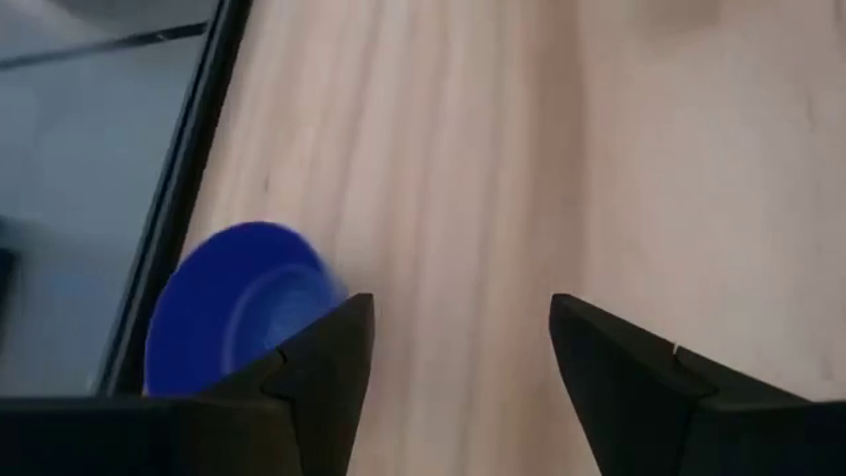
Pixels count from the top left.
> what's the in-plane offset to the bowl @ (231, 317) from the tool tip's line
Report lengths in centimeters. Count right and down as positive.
(-13.2, 8.0)
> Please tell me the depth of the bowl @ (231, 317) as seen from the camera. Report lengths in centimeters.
26.6
